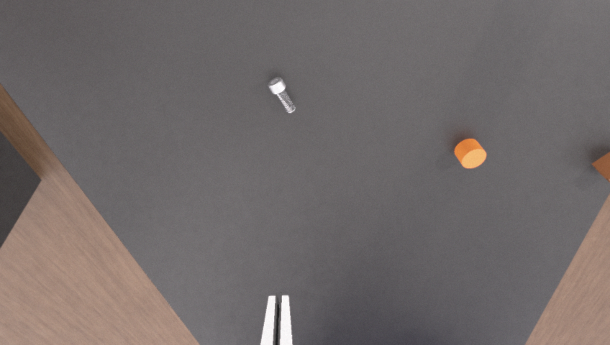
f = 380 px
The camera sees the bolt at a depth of 38.2 cm.
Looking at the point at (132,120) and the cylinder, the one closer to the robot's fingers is the point at (132,120).
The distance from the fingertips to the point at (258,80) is 28.9 cm.
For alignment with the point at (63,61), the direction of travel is left.
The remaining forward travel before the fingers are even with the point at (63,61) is 26.4 cm.
